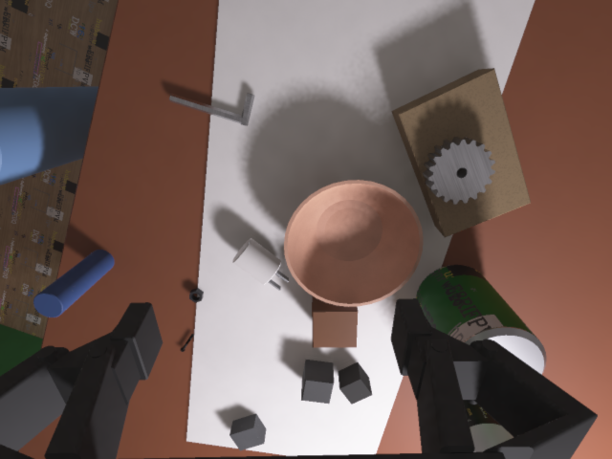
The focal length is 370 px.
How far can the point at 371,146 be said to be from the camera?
1.084ft

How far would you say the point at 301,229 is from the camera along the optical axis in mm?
342

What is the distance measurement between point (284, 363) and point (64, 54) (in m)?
1.058

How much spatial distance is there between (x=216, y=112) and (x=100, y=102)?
104mm

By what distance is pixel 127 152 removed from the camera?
0.339m

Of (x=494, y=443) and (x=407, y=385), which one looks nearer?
(x=494, y=443)

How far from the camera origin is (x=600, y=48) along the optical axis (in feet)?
0.980

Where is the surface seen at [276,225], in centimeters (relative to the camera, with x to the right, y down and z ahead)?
(-2.9, -0.4, 36.1)

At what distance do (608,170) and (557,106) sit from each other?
0.269 ft

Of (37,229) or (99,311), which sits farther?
(37,229)

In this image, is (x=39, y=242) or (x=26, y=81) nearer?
(x=26, y=81)

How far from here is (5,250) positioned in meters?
1.220

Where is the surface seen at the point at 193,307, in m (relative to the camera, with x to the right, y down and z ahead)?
(-0.122, 0.085, 0.400)

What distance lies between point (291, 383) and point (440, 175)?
11.62 inches

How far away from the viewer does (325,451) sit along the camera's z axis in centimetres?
47.6

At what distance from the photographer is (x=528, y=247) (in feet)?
1.197

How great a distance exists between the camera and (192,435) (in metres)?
0.470
